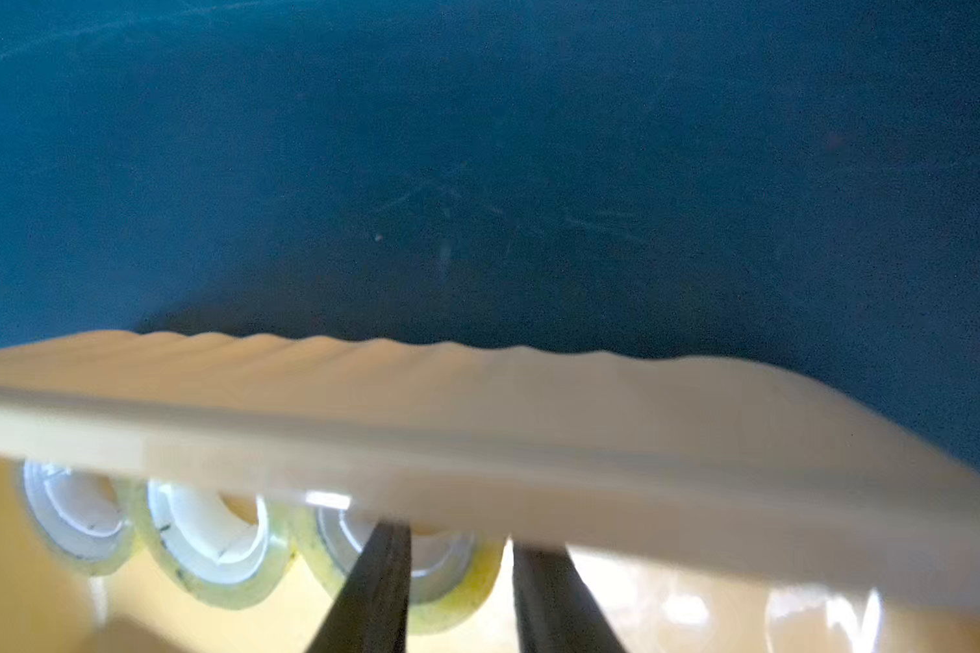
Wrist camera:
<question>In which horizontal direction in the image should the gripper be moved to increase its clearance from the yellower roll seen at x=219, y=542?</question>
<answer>right</answer>
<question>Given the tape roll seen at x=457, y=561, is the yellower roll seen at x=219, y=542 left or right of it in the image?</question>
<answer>left</answer>
